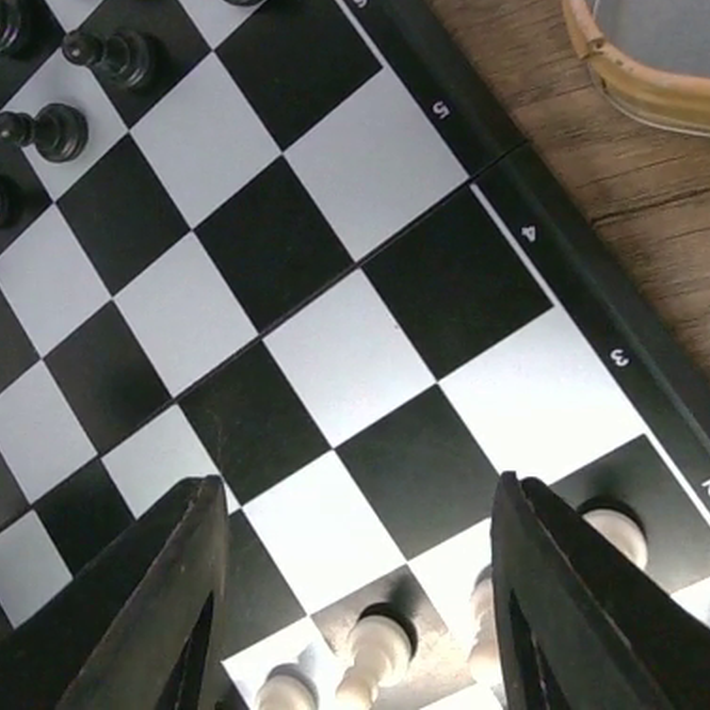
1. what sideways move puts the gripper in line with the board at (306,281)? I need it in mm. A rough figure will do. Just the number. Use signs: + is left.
+12
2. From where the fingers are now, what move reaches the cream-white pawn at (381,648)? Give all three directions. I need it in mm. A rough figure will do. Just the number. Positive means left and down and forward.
[-6, +82, +43]
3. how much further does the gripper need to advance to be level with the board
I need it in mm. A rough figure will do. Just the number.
86
